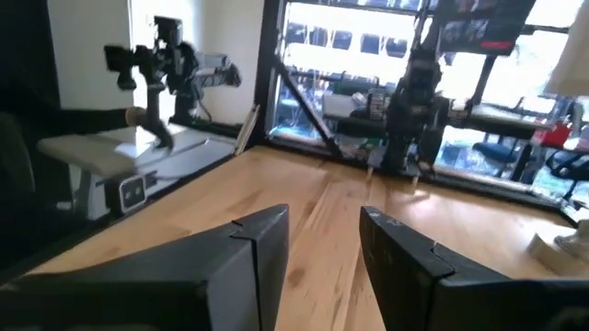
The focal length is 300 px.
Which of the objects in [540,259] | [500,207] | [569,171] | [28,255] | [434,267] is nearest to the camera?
[434,267]

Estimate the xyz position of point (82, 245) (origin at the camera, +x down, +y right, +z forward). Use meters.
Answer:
(0.096, -0.258, 0.348)

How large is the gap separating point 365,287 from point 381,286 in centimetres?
29.7

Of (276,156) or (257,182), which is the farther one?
(276,156)

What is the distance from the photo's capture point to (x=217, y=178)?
0.576 metres

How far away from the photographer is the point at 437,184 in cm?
71.3

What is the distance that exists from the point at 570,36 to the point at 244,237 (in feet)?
1.731

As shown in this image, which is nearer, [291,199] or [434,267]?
[434,267]

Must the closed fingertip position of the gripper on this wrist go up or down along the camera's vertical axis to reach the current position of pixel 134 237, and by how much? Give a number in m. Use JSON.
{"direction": "down", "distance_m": 0.074}

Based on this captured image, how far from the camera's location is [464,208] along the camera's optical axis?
2.005 ft

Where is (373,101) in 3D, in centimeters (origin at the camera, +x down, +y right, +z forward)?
(-12.2, 13.9, 57.2)

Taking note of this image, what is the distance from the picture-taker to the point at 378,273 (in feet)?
0.286

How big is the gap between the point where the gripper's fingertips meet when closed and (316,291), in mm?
259

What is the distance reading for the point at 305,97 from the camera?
29.46 inches

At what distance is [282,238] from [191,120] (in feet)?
2.757

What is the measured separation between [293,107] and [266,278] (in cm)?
76.9

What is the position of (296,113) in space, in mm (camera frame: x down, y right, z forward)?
(-143, -10, 827)

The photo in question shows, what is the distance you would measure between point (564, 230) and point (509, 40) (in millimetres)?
807

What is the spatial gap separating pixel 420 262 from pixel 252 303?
0.036 meters

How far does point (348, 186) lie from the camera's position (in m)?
0.637

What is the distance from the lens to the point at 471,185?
70.6 cm

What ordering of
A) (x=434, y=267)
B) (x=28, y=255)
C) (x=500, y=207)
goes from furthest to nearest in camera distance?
(x=500, y=207) → (x=28, y=255) → (x=434, y=267)

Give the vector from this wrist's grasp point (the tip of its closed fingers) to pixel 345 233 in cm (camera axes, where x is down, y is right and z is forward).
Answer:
(8.7, 5.9, 34.8)

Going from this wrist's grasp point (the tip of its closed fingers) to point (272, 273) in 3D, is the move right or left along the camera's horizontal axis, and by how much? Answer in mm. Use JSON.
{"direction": "left", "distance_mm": 18}

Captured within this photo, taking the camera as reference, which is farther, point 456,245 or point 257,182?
point 257,182

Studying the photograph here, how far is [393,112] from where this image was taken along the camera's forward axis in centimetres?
55.2

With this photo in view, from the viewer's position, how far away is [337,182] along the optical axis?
64.4 cm
